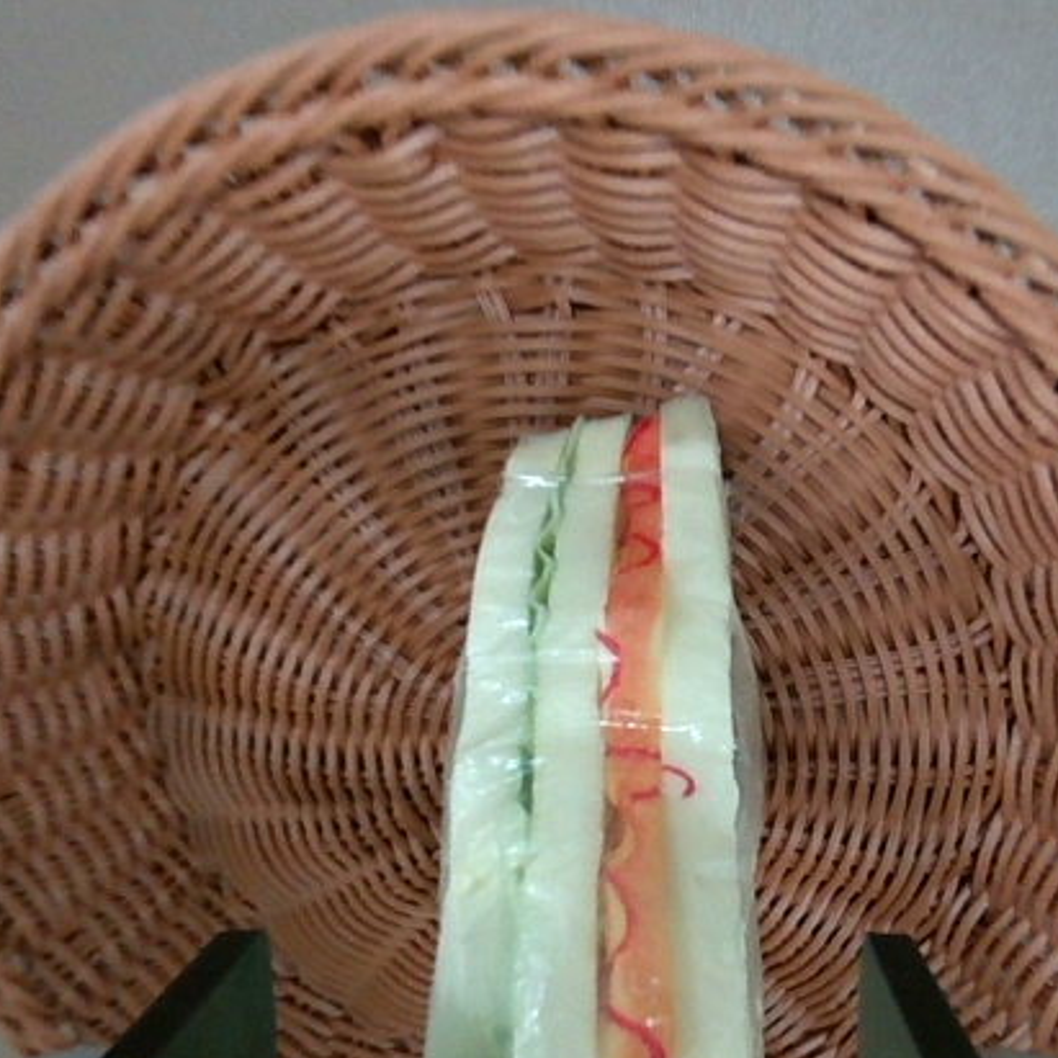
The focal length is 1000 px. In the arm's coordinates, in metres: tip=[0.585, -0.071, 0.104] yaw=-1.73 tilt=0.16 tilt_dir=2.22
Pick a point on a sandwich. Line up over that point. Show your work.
Sandwich: at (603, 770)
Going straight down, the gripper lands at: (573, 948)
Offset right in the image ≈ 0.004 m
Offset up in the image ≈ 0.026 m
Image right, in the arm's axes = (cos(yaw), sin(yaw)) = (cos(-1.73), sin(-1.73)) = (-0.159, -0.987)
Image up, in the arm's axes = (-sin(yaw), cos(yaw)) = (0.987, -0.159)
Move = offset right × image right + offset up × image up = 0.004 × (-0.159, -0.987) + 0.026 × (0.987, -0.159) = (0.025, -0.008) m
New position = tip + move = (0.585, -0.071) + (0.025, -0.008) = (0.610, -0.079) m
Distance to move = √(0.025² + (-0.008)²) = 0.026 m
Lined up before moving (within 0.02 m)? 0.026 ≥ 0.02, so no
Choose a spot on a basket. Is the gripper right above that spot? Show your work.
Basket: at (127, 513)
Going straight down, the gripper lands at: (573, 948)
Offset right in the image ≈ -0.123 m
Offset up in the image ≈ 0.056 m
Image right, in the arm's axes = (cos(yaw), sin(yaw)) = (cos(-1.73), sin(-1.73)) = (-0.159, -0.987)
Image up, in the arm's axes = (-sin(yaw), cos(yaw)) = (0.987, -0.159)
Move = offset right × image right + offset up × image up = -0.123 × (-0.159, -0.987) + 0.056 × (0.987, -0.159) = (0.075, 0.112) m
New position = tip + move = (0.585, -0.071) + (0.075, 0.112) = (0.660, 0.041) m
Distance to move = √(0.075² + 0.112²) = 0.135 m
Lined up (within 0.02 m)? 0.135 ≥ 0.02, so no
